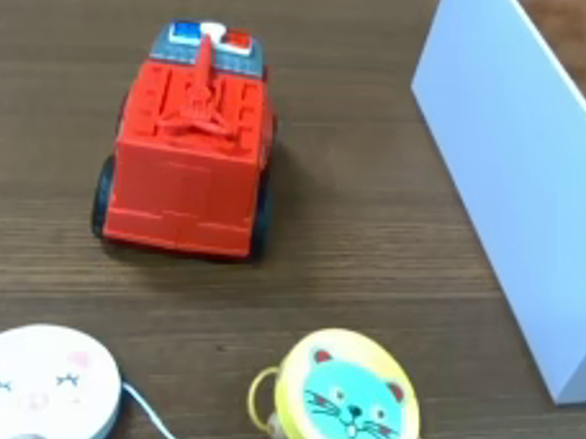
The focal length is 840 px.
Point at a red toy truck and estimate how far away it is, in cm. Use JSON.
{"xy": [183, 196], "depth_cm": 28.0}
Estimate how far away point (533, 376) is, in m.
0.312
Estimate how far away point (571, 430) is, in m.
0.296
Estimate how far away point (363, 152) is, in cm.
39.1
